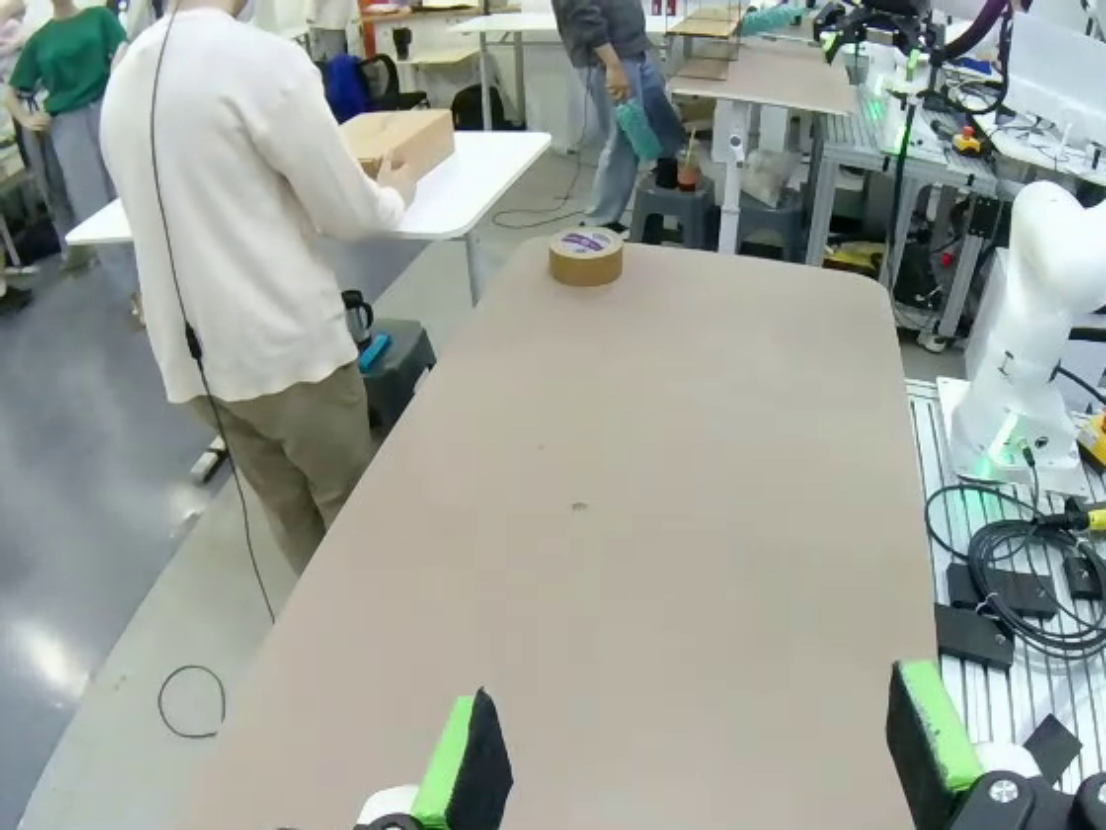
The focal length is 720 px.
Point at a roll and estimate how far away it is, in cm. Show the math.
Pixel: (585, 255)
Edge pixels: (550, 257), (623, 257)
Size in the image = 623 − 550 = 73 px
Physical size ≈ 10.7 cm
Distance from the camera = focal length × physical size ÷ size in the image = 720 × 10.7 ÷ 73 = 105.5 cm
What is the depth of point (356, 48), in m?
3.682
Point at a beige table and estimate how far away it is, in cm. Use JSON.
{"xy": [670, 514], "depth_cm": 71.4}
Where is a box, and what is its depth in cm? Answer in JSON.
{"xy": [395, 137], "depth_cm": 129.6}
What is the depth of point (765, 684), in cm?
58.0
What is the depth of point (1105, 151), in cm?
187.5
